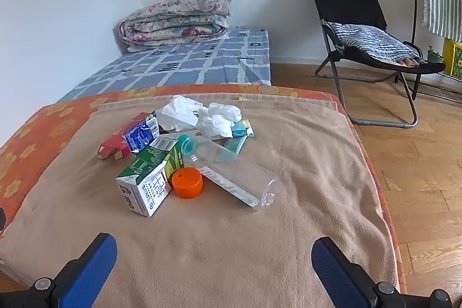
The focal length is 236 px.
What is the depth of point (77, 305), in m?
0.066
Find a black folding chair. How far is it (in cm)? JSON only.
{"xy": [348, 2], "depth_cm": 111.9}
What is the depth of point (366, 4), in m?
1.090
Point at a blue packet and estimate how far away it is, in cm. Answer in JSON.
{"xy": [142, 134], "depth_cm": 34.9}
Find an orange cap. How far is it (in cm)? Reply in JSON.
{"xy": [187, 182], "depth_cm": 34.7}
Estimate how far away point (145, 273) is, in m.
0.268
